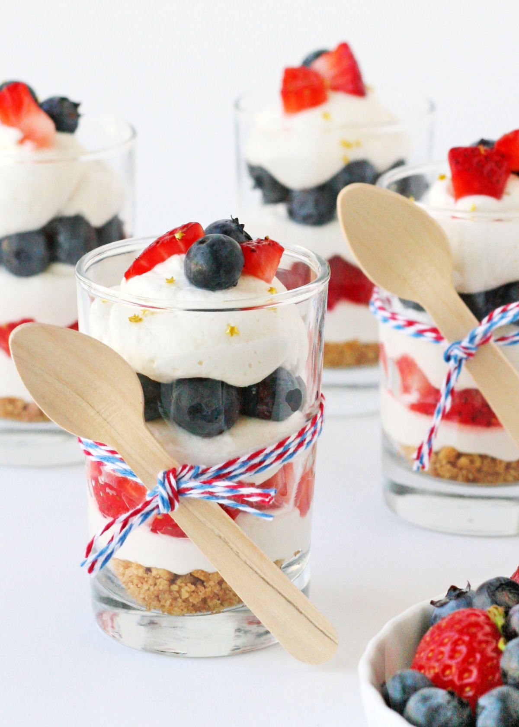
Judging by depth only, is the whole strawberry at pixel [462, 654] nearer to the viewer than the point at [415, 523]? yes
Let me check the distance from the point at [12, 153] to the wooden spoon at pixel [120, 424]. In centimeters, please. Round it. 13 centimeters
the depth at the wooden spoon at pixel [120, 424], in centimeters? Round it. 36 centimeters
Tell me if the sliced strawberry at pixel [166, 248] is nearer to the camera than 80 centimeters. yes
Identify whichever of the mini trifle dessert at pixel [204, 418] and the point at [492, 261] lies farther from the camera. the point at [492, 261]
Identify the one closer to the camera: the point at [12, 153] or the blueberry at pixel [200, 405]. the blueberry at pixel [200, 405]
